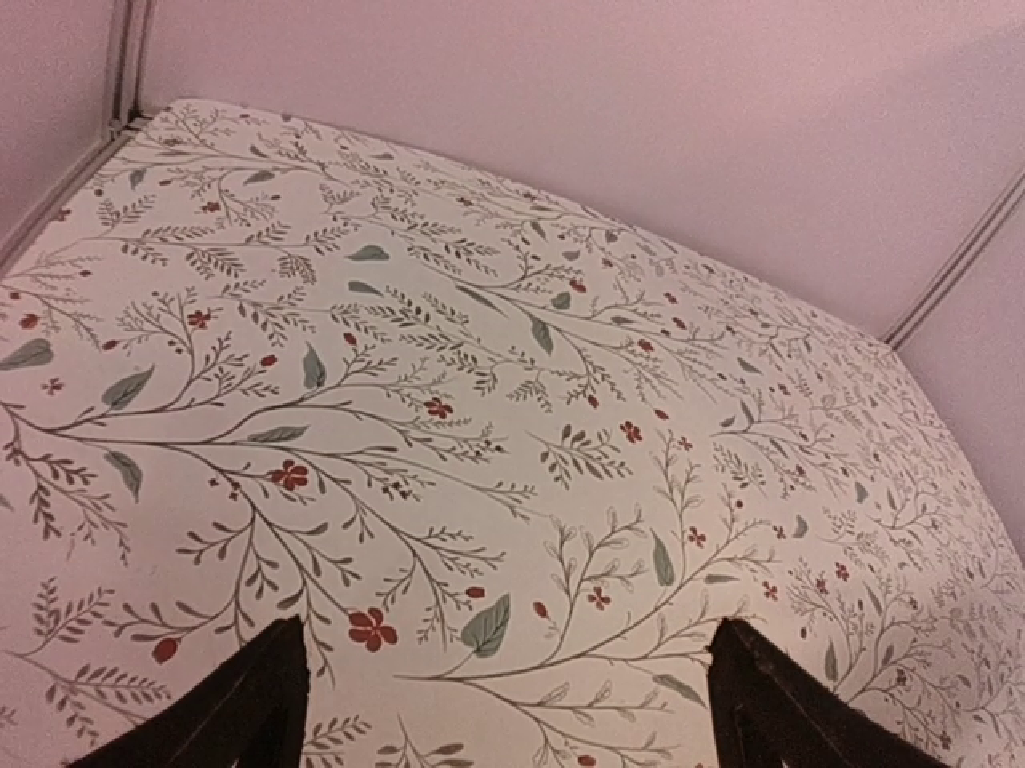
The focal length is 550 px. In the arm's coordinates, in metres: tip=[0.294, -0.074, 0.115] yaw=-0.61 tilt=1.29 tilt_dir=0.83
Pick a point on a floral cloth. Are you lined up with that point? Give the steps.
Floral cloth: pixel (361, 384)
Going straight down, the gripper lands at: (381, 731)
Offset right in the image ~ -0.035 m
Offset up in the image ~ 0.166 m
Image right, in the arm's axes = (cos(yaw), sin(yaw)) = (cos(-0.61), sin(-0.61)) = (0.820, -0.573)
Image up, in the arm's axes = (-sin(yaw), cos(yaw)) = (0.573, 0.820)
Move = offset right * image right + offset up * image up = -0.035 * (0.820, -0.573) + 0.166 * (0.573, 0.820) = (0.066, 0.156) m
New position = tip + move = (0.294, -0.074) + (0.066, 0.156) = (0.360, 0.082) m
Length of the move = sqrt(0.066**2 + 0.156**2) = 0.169 m
Lined up (within 0.02 m)? 0.169 >= 0.02, so no
